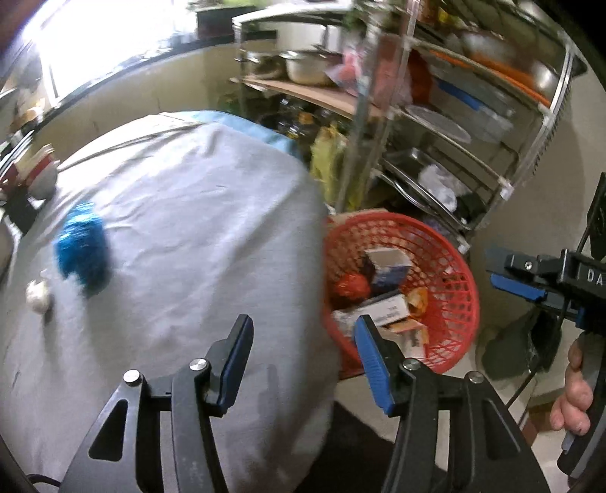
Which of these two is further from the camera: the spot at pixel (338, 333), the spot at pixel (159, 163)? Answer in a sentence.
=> Comparing the spot at pixel (159, 163) and the spot at pixel (338, 333), the more distant object is the spot at pixel (159, 163).
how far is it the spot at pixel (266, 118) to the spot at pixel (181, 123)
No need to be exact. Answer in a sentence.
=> Between the spot at pixel (266, 118) and the spot at pixel (181, 123), the distance is 25 in.
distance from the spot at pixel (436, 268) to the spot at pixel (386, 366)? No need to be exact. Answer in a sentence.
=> Going straight from the spot at pixel (436, 268) to the spot at pixel (386, 366) covers 13 in.
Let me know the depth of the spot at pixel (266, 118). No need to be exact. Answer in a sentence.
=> From where the picture was taken, the spot at pixel (266, 118) is about 36 in away.
